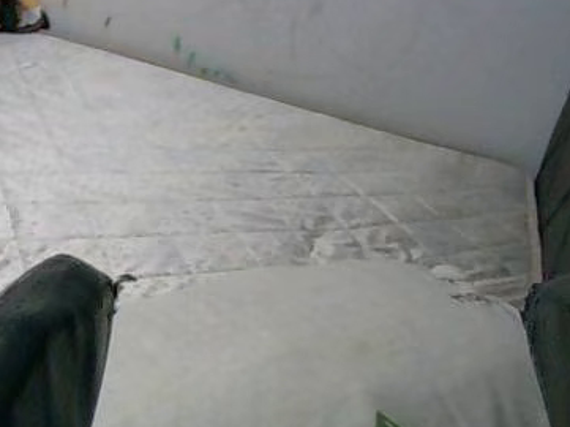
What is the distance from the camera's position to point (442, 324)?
0.494m

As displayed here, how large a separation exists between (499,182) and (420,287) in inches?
28.40

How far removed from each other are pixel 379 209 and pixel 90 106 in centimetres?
57.1

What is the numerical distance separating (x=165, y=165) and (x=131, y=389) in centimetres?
70.0

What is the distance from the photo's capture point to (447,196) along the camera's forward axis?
1130mm

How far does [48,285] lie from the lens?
0.273 ft

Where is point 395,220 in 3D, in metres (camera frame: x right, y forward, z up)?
(0.172, 1.016, -0.012)

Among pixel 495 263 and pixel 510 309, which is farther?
pixel 495 263

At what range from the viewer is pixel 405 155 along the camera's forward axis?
126.8cm

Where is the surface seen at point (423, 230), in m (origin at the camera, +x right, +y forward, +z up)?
(0.213, 1.000, -0.026)

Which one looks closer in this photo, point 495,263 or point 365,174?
point 495,263

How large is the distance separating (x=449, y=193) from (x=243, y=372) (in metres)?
0.816

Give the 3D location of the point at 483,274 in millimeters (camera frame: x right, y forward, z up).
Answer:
(279, 910, -86)

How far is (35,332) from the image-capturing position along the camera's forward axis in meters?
0.071

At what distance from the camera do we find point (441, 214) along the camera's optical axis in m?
1.061

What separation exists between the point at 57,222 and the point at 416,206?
56.4 cm

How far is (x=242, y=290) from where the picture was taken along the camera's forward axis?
513 mm

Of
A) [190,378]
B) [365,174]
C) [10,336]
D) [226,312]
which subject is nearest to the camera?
[10,336]

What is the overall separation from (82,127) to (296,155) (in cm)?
37.5

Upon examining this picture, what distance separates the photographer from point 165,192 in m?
0.958

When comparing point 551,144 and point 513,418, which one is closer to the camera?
point 513,418

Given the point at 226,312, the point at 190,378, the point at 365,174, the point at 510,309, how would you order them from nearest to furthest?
the point at 190,378 → the point at 226,312 → the point at 510,309 → the point at 365,174

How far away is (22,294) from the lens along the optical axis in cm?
7.9
